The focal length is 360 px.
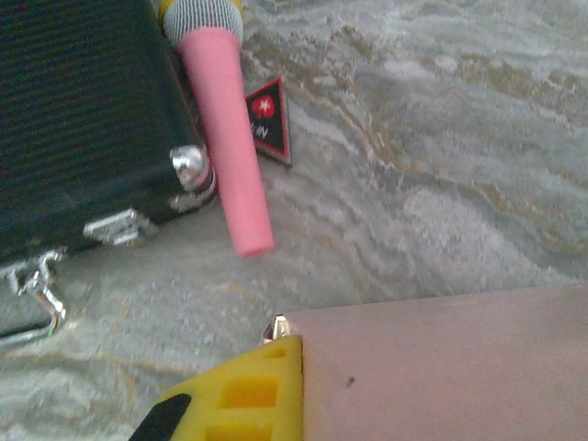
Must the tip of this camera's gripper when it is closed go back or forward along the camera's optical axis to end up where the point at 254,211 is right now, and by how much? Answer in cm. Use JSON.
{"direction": "forward", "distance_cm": 10.3}

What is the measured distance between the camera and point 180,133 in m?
0.169

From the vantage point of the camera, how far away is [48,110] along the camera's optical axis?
0.534 feet

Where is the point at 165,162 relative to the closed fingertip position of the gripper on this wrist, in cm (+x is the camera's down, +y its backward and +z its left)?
(-6.2, -7.1, 6.2)

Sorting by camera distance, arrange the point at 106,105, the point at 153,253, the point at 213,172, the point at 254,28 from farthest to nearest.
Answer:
1. the point at 254,28
2. the point at 153,253
3. the point at 213,172
4. the point at 106,105

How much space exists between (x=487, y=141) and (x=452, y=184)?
4.4cm

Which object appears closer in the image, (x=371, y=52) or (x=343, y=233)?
(x=343, y=233)

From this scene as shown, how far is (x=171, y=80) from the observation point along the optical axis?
0.579 ft

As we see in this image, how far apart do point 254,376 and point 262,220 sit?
13.1 centimetres

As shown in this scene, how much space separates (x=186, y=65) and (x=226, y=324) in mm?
153

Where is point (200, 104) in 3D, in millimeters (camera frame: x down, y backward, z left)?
(-66, -205, 56)

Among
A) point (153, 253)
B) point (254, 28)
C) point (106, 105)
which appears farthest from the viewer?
point (254, 28)

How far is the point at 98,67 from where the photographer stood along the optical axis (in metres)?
0.169

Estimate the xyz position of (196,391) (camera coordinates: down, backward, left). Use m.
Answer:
(0.031, -0.064, 0.018)

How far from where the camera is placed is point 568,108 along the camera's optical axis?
0.870 ft

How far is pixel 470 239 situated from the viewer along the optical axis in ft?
0.773

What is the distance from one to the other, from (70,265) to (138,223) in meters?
0.065

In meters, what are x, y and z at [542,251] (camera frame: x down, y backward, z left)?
(0.020, -0.237, -0.162)

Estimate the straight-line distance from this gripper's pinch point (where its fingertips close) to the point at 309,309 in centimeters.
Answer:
12.6

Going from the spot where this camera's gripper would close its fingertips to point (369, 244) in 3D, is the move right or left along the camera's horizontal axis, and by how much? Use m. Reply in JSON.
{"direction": "right", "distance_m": 0.044}

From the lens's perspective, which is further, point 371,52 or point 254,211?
point 371,52

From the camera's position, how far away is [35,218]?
0.510ft

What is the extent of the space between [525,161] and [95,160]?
0.268 meters

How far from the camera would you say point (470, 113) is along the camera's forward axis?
258 mm

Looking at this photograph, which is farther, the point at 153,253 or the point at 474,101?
the point at 474,101

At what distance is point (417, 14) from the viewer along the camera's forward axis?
27.5 centimetres

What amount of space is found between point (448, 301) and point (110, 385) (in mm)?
202
